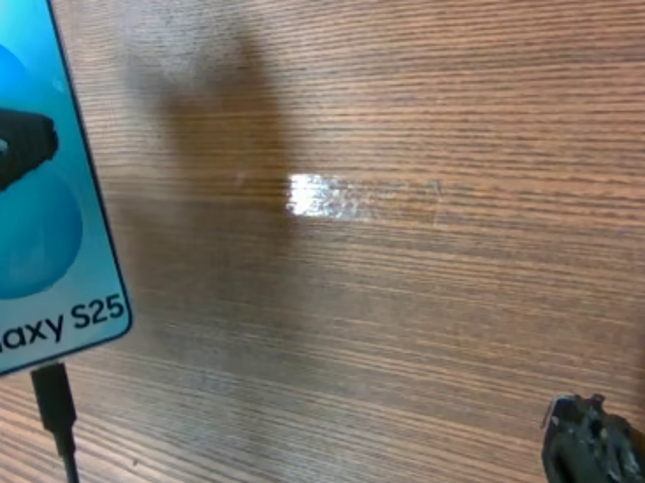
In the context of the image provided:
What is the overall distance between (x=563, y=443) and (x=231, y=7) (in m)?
0.22

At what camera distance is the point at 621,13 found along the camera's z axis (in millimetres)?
189

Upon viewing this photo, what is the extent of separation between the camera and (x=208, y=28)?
25.0cm

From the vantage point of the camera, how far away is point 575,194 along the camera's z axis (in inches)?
7.86

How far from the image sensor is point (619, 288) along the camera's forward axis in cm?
19.8

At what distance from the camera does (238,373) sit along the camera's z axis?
260 mm

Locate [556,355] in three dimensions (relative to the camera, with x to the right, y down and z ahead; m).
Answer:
(0.080, 0.039, 0.207)

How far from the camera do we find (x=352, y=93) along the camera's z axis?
22.6 cm

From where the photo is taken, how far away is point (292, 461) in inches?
9.98

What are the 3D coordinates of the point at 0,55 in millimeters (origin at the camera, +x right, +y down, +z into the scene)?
(-111, -64, 184)

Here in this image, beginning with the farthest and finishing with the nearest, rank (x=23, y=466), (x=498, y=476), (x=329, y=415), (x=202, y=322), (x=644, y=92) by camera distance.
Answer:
(x=23, y=466) → (x=202, y=322) → (x=329, y=415) → (x=498, y=476) → (x=644, y=92)

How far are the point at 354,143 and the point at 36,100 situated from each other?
12.0 centimetres

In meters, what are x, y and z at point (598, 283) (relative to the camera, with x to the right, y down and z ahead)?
(0.092, 0.014, 0.200)

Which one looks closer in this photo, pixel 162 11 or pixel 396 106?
pixel 396 106

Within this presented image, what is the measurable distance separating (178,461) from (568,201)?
0.21 meters

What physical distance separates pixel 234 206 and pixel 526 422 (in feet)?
0.47

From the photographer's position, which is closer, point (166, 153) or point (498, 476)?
point (498, 476)

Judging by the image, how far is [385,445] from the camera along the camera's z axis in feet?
0.77

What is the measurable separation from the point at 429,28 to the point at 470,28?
0.58 inches

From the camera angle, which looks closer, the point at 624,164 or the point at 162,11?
the point at 624,164

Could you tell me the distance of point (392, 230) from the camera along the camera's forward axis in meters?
0.23

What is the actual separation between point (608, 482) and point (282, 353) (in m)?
0.18

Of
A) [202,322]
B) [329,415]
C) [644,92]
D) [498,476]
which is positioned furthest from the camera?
[202,322]
